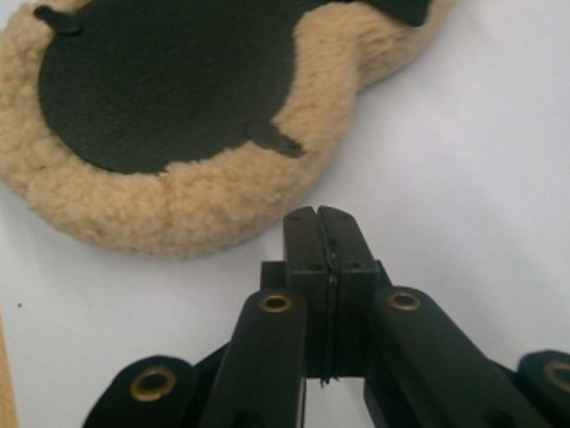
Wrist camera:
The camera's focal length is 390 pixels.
The camera is separated from point column 382, row 179 by 148 millimetres.
The camera is separated from point column 442, row 384 by 51 millimetres.
The camera is separated from point column 248, row 156 by 121 millimetres.
The camera is separated from point column 449, row 254 by 138 millimetres.
The camera is separated from point column 561, row 346 by 127 millimetres.
The camera is separated from point column 293, row 97 by 117 millimetres.
